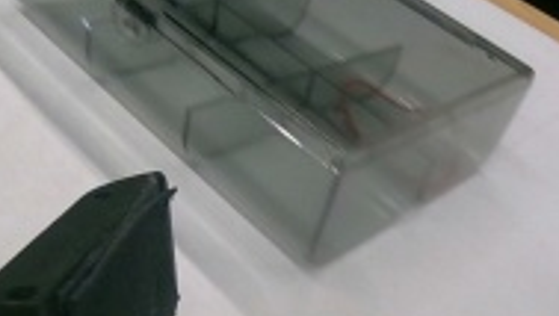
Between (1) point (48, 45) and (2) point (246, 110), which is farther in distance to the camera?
(1) point (48, 45)

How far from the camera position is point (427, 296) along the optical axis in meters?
0.207

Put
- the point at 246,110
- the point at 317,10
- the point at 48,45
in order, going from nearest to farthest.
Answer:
the point at 246,110 → the point at 48,45 → the point at 317,10

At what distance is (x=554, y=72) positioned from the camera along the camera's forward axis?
0.378 m

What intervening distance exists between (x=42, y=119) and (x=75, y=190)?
0.039 meters

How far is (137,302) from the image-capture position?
3.44 inches

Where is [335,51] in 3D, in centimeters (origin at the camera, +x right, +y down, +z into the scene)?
(2.9, -5.2, 32.0)

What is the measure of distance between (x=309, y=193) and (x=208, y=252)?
40 mm

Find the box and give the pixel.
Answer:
(264,60)

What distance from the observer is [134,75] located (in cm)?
23.5

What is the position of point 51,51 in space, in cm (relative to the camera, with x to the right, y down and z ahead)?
(-9.0, -4.2, 27.2)

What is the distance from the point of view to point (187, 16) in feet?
0.963

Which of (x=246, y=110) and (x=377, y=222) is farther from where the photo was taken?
(x=377, y=222)

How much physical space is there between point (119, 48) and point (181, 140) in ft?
0.129

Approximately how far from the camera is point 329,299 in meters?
0.197

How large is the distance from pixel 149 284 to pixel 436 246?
0.513 feet

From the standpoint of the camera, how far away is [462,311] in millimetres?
205

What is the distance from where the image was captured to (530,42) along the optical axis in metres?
0.406
